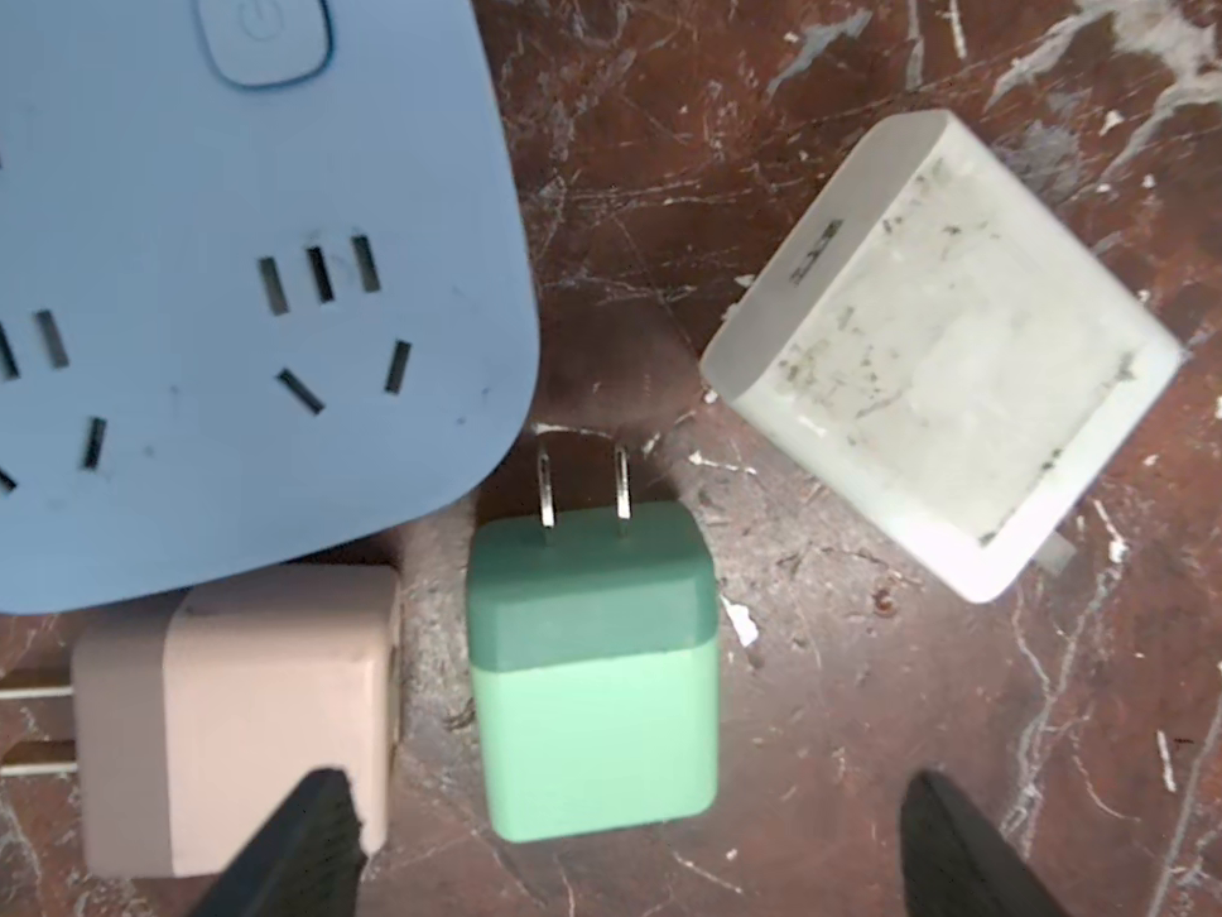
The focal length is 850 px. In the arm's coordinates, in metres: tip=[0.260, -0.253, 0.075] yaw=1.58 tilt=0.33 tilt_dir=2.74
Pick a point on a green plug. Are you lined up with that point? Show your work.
Green plug: pixel (593, 676)
Where the gripper would land: (593, 633)
Error right in the picture ≈ 0.000 m
Error up in the picture ≈ -0.007 m
Picture right, in the arm's axes = (cos(yaw), sin(yaw)) = (cos(1.58), sin(1.58)) = (-0.009, 1.000)
Picture up, in the arm's axes = (-sin(yaw), cos(yaw)) = (-1.000, -0.009)
Move = error right * picture right + error up * picture up = 0.000 * (-0.009, 1.000) + (-0.007) * (-1.000, -0.009) = (0.007, 0.000) m
Goal = tip + move = (0.260, -0.253) + (0.007, 0.000) = (0.267, -0.253) m
Distance to move = sqrt(0.007^2 + 0.000^2) = 0.007 m
Lined up (within 0.02 m)? 0.007 < 0.02, so yes
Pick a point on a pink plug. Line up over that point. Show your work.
Pink plug: pixel (243, 714)
Where the gripper would land: (593, 633)
Error right in the picture ≈ -0.054 m
Error up in the picture ≈ -0.009 m
Picture right, in the arm's axes = (cos(yaw), sin(yaw)) = (cos(1.58), sin(1.58)) = (-0.009, 1.000)
Picture up, in the arm's axes = (-sin(yaw), cos(yaw)) = (-1.000, -0.009)
Move = error right * picture right + error up * picture up = -0.054 * (-0.009, 1.000) + (-0.009) * (-1.000, -0.009) = (0.009, -0.054) m
Goal = tip + move = (0.260, -0.253) + (0.009, -0.054) = (0.269, -0.307) m
Distance to move = sqrt(0.009^2 + (-0.054)^2) = 0.055 m
Already lined up (within 0.02 m)? 0.055 >= 0.02, so no
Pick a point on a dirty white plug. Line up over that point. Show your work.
Dirty white plug: pixel (941, 347)
Where the gripper would land: (593, 633)
Error right in the picture ≈ 0.054 m
Error up in the picture ≈ 0.044 m
Picture right, in the arm's axes = (cos(yaw), sin(yaw)) = (cos(1.58), sin(1.58)) = (-0.009, 1.000)
Picture up, in the arm's axes = (-sin(yaw), cos(yaw)) = (-1.000, -0.009)
Move = error right * picture right + error up * picture up = 0.054 * (-0.009, 1.000) + 0.044 * (-1.000, -0.009) = (-0.044, 0.054) m
Goal = tip + move = (0.260, -0.253) + (-0.044, 0.054) = (0.216, -0.199) m
Distance to move = sqrt((-0.044)^2 + 0.054^2) = 0.070 m
Already lined up (within 0.02 m)? 0.070 >= 0.02, so no
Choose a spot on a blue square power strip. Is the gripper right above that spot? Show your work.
Blue square power strip: pixel (88, 177)
Where the gripper would land: (593, 633)
Error right in the picture ≈ -0.065 m
Error up in the picture ≈ 0.068 m
Picture right, in the arm's axes = (cos(yaw), sin(yaw)) = (cos(1.58), sin(1.58)) = (-0.009, 1.000)
Picture up, in the arm's axes = (-sin(yaw), cos(yaw)) = (-1.000, -0.009)
Move = error right * picture right + error up * picture up = -0.065 * (-0.009, 1.000) + 0.068 * (-1.000, -0.009) = (-0.067, -0.066) m
Goal = tip + move = (0.260, -0.253) + (-0.067, -0.066) = (0.193, -0.319) m
Distance to move = sqrt((-0.067)^2 + (-0.066)^2) = 0.094 m
Lined up (within 0.02 m)? 0.094 >= 0.02, so no
